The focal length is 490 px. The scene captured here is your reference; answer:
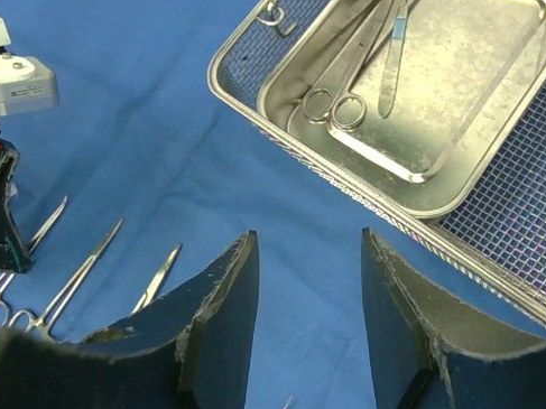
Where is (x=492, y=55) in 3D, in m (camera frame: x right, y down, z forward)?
(0.162, -0.110, 0.340)

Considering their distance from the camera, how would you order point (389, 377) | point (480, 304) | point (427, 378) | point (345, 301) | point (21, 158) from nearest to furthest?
point (427, 378)
point (389, 377)
point (480, 304)
point (345, 301)
point (21, 158)

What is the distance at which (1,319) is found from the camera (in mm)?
411

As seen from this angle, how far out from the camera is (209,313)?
3.41 inches

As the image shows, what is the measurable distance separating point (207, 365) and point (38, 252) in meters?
0.388

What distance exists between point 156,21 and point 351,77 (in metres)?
0.209

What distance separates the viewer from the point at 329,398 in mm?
310

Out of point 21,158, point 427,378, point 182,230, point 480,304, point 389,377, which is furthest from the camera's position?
point 21,158

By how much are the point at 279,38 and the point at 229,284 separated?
287 millimetres

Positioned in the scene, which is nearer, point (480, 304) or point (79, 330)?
point (480, 304)

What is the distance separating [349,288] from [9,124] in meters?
0.363

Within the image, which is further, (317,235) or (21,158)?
(21,158)

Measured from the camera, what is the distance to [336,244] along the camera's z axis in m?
0.340

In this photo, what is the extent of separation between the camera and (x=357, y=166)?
0.349 m

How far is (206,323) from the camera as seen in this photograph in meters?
0.081

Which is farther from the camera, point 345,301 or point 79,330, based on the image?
point 79,330

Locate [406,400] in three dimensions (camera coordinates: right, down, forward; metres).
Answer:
(0.021, 0.031, 0.075)

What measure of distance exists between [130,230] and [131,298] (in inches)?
2.16

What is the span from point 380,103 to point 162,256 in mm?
203

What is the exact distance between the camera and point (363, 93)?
36.4cm

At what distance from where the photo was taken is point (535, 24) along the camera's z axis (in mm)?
337

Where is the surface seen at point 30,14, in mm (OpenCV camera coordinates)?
(-254, -201, 525)

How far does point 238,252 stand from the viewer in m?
0.123
